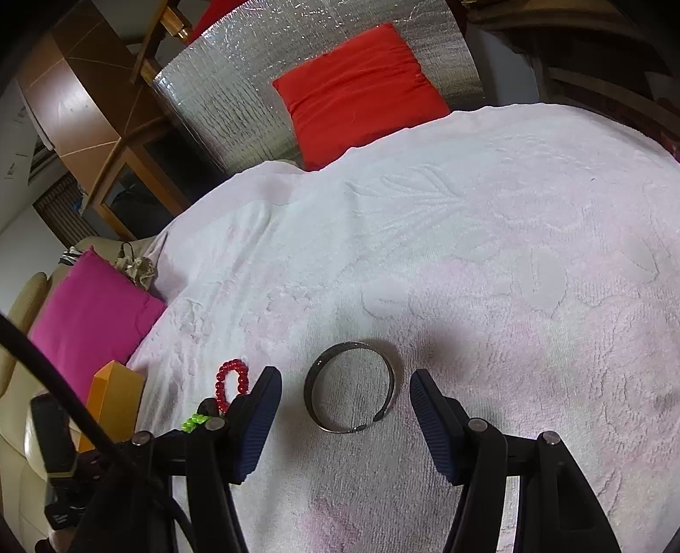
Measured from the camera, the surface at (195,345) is 29.5cm away.
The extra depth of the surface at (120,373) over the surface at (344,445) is 14.1cm.
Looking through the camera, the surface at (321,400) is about 16.3cm away.
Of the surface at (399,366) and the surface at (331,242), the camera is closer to the surface at (399,366).
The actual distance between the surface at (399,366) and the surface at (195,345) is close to 26.5cm.
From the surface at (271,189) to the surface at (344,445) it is 46.7cm.
